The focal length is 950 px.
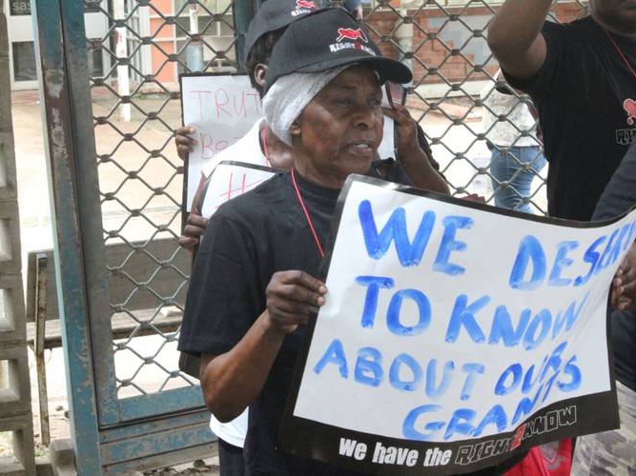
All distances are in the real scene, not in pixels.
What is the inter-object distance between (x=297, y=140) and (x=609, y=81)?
1.19m

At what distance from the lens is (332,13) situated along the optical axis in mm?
1975

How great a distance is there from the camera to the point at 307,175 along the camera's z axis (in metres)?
1.91

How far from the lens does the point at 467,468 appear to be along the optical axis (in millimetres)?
1782

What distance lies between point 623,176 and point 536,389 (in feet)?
1.67

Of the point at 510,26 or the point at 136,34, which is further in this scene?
the point at 136,34

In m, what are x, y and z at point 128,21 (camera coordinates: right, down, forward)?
(-0.73, -0.84, 3.69)

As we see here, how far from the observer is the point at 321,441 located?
1.68m

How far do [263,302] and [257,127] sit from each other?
0.91m

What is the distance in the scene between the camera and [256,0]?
3.71m

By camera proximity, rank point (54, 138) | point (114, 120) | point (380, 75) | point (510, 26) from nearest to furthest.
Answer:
point (380, 75), point (510, 26), point (54, 138), point (114, 120)

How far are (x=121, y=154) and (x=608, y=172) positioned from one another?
12623 millimetres

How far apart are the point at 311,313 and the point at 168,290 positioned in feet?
8.39

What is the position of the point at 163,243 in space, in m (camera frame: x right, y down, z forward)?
(-0.68, 0.02, 4.18)

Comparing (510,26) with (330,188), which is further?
(510,26)

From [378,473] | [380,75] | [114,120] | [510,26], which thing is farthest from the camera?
[114,120]

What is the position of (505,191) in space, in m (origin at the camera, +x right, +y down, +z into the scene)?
(0.90, -0.22, 4.58)

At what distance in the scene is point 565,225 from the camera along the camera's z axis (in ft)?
5.87

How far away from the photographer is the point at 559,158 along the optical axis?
2779 millimetres

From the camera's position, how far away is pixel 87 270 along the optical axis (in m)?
3.61

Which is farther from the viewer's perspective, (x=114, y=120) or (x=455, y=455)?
(x=114, y=120)

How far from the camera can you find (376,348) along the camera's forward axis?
167cm

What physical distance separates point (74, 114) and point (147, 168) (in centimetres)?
1037
